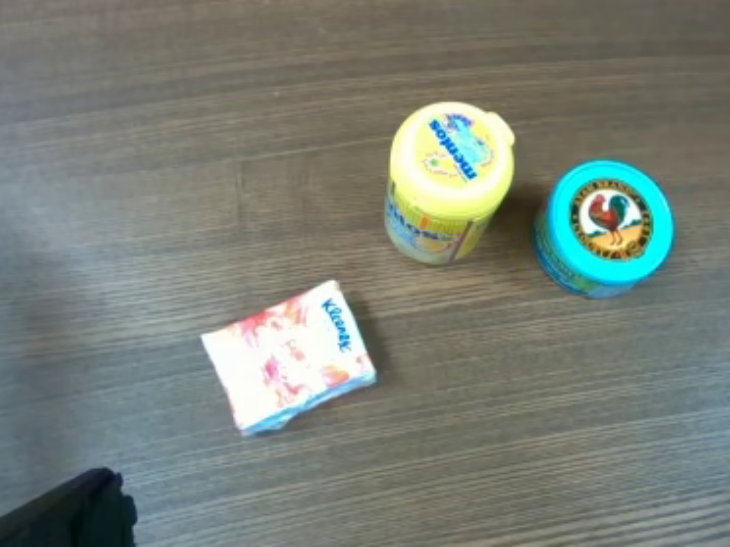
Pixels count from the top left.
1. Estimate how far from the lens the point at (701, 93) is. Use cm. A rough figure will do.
40 centimetres
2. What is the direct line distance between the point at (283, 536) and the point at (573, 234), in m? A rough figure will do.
0.22 metres
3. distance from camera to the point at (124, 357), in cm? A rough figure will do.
35 centimetres
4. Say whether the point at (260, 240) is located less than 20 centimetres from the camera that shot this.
no
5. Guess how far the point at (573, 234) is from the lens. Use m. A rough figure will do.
0.34 metres
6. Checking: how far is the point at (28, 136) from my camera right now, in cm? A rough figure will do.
38 centimetres
